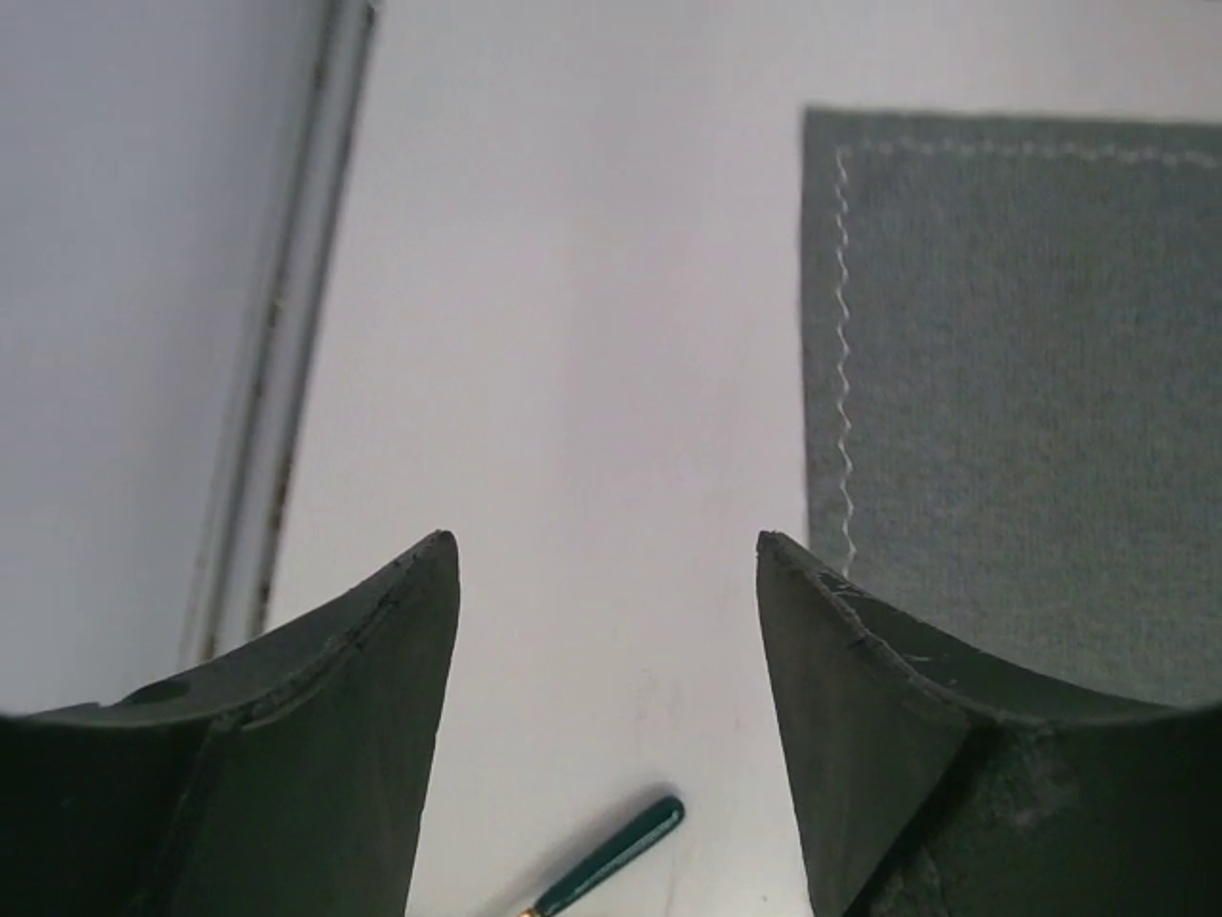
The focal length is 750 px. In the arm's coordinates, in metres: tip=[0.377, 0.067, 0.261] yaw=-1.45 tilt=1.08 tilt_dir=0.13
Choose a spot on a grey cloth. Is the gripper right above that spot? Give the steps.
Grey cloth: at (1012, 277)
Going straight down, the gripper lands at: (626, 589)
Offset right in the image ~ 0.217 m
Offset up in the image ~ 0.167 m
Image right, in the arm's axes = (cos(yaw), sin(yaw)) = (cos(-1.45), sin(-1.45)) = (0.121, -0.993)
Image up, in the arm's axes = (-sin(yaw), cos(yaw)) = (0.993, 0.121)
Move = offset right * image right + offset up * image up = 0.217 * (0.121, -0.993) + 0.167 * (0.993, 0.121) = (0.192, -0.195) m
Goal = tip + move = (0.377, 0.067) + (0.192, -0.195) = (0.569, -0.128) m
Length of the move = sqrt(0.192**2 + (-0.195)**2) = 0.274 m
Lined up (within 0.02 m)? 0.274 >= 0.02, so no
